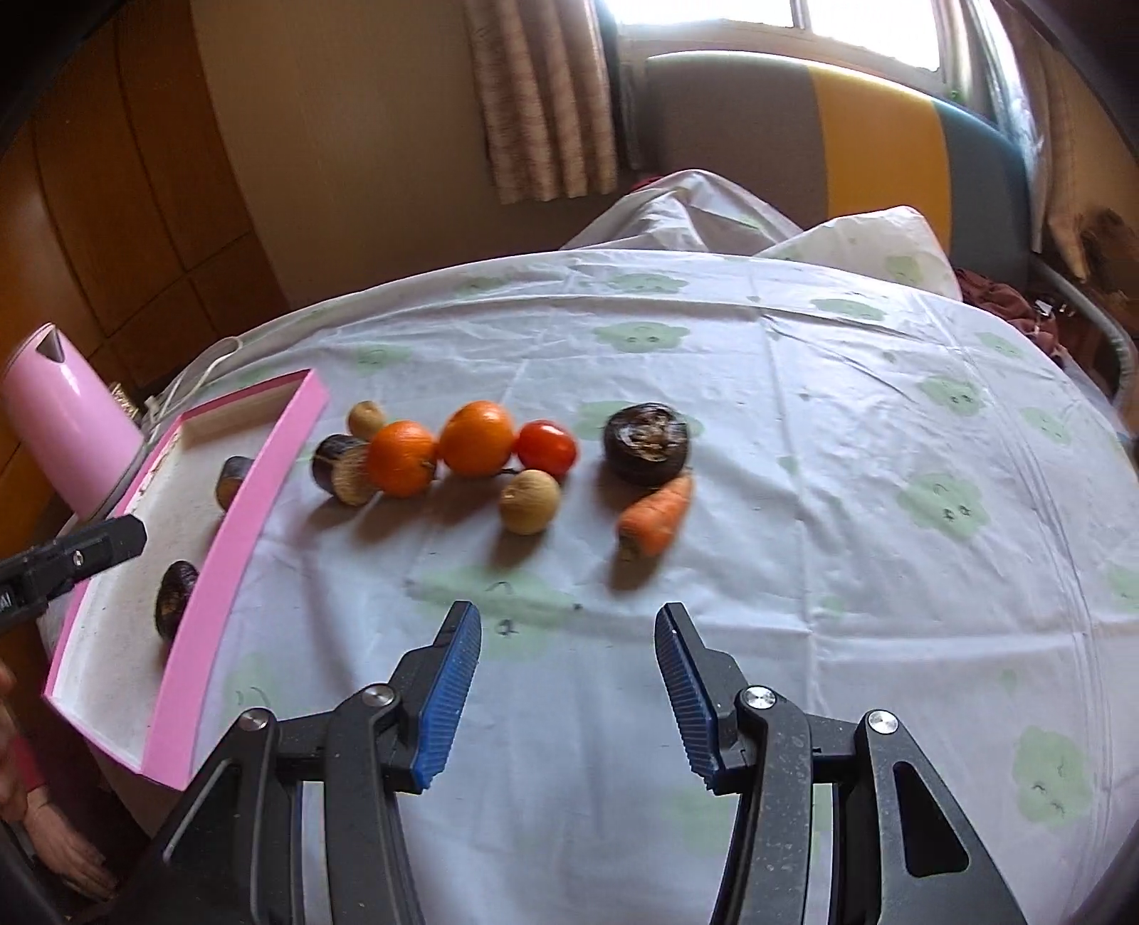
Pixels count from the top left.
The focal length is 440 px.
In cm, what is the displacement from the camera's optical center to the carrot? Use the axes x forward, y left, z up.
(16.5, -3.4, -1.1)
